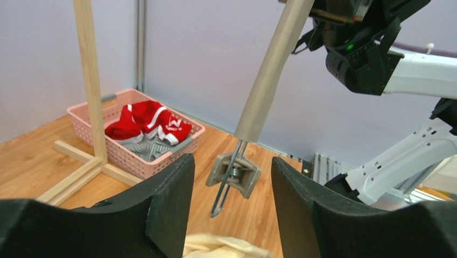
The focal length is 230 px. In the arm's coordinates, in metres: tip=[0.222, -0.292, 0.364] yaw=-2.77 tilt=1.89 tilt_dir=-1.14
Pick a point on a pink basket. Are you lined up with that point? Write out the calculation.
Pink basket: at (143, 169)
Where the gripper would land if lowered vertically: (231, 160)
Error right in the picture ≈ -0.148 m
Error up in the picture ≈ 0.271 m, ignoring height (the point only appears below the landing spot because of the viewpoint)
Picture right, in the arm's axes = (cos(yaw), sin(yaw)) = (cos(-2.77), sin(-2.77)) = (-0.932, -0.363)
Picture up, in the arm's axes = (-sin(yaw), cos(yaw)) = (0.363, -0.932)
Move = error right * picture right + error up * picture up = -0.148 * (-0.932, -0.363) + 0.271 * (0.363, -0.932) = (0.236, -0.199) m
Goal = tip + move = (0.222, -0.292) + (0.236, -0.199) = (0.458, -0.491) m
Distance to move = sqrt(0.236^2 + (-0.199)^2) = 0.309 m
Lined up (within 0.02 m)? 0.309 >= 0.02, so no
